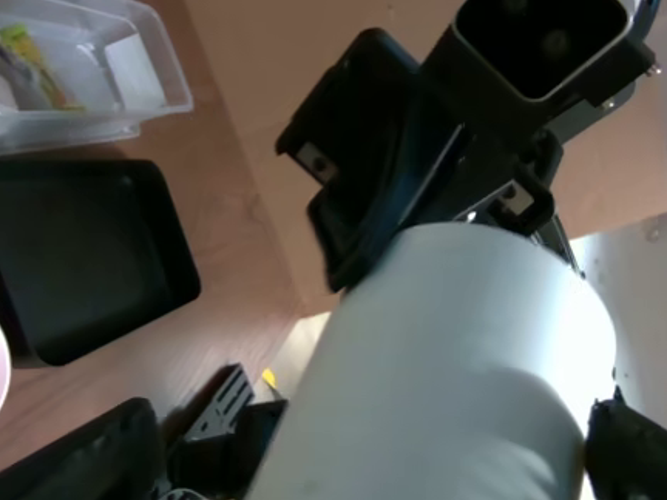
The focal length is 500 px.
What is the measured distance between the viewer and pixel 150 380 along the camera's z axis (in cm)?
59.7

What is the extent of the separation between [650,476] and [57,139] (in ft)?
2.04

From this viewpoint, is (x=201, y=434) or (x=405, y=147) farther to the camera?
(x=201, y=434)

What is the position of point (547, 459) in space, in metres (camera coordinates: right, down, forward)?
(0.037, 0.036, 0.083)

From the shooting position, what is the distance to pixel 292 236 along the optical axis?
3.538ft

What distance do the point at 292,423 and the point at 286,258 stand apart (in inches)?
38.93

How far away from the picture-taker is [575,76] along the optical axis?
0.516 ft

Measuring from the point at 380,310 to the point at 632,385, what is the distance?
14.004ft

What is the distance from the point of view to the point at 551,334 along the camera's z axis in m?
0.10

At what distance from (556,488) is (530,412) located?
0.01 meters

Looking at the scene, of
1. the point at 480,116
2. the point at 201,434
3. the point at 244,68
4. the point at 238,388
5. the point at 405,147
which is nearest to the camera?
the point at 405,147

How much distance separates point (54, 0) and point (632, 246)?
150.23 inches

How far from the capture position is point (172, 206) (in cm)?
68.1

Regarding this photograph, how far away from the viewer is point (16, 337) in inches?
16.84

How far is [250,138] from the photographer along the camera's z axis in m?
1.04

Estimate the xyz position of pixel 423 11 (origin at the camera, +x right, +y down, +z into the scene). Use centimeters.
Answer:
(17.0, -44.5, 92.3)

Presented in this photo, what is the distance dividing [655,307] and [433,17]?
11.342ft

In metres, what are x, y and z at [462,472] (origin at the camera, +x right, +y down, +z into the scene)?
(0.020, 0.035, 0.077)

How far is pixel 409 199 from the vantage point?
14.2 centimetres

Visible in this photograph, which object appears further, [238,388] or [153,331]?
[238,388]

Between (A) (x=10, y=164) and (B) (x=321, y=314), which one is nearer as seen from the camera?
(A) (x=10, y=164)

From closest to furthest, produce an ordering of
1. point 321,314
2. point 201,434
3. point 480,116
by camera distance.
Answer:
point 480,116
point 201,434
point 321,314

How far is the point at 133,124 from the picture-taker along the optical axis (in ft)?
2.18
